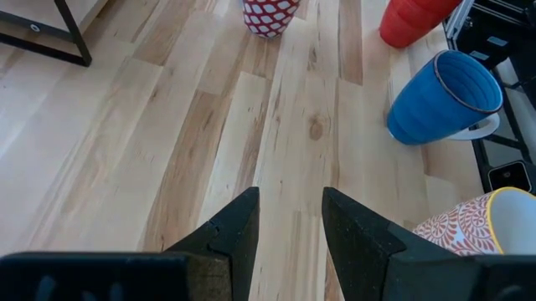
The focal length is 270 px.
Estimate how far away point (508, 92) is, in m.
2.128
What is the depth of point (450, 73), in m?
0.326
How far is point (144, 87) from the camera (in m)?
0.304
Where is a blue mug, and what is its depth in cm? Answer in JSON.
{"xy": [449, 99], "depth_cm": 28.0}
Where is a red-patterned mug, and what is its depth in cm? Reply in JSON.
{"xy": [269, 13], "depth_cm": 35.0}
